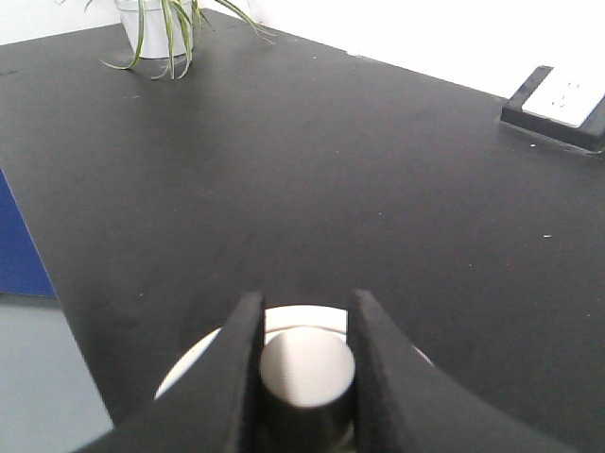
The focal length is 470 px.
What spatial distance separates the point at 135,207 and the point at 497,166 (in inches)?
18.43

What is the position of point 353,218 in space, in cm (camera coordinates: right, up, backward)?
(5.8, -1.0, -53.9)

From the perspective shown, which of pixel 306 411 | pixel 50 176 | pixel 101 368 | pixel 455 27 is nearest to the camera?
pixel 306 411

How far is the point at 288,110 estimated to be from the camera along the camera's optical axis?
2.672 feet

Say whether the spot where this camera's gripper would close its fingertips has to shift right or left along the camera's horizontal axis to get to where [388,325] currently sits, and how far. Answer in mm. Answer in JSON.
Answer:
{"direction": "right", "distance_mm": 18}

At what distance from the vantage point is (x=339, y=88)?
89.6 centimetres

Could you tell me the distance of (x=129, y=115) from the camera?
828 millimetres

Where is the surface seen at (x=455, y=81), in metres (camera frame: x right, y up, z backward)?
(0.286, 0.243, -0.888)

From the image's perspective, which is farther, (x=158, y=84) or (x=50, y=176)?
(x=158, y=84)

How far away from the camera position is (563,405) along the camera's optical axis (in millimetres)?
337

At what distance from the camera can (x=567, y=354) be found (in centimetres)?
37.3

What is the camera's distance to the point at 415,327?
402 mm

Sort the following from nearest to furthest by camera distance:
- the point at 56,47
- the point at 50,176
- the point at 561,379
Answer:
the point at 561,379 → the point at 50,176 → the point at 56,47

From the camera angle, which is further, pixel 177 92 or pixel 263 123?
pixel 177 92

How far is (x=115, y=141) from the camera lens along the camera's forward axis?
2.432ft

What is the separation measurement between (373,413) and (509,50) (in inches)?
32.28

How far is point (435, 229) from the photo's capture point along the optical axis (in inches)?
20.26

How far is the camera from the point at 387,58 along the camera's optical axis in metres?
1.01

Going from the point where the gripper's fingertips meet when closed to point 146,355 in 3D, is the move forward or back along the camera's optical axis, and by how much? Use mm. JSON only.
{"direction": "forward", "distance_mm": 270}

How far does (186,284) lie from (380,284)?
0.19 metres

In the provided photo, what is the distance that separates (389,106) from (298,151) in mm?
222

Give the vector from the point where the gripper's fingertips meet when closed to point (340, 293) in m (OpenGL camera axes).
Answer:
(0.035, -0.048, -0.319)

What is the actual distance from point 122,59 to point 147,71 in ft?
0.41

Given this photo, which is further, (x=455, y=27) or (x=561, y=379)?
(x=455, y=27)

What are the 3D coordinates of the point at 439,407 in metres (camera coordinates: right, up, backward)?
(0.020, -0.030, -0.070)

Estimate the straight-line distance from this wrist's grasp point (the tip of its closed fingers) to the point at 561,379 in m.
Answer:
0.32

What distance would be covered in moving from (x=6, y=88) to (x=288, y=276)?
85.9cm
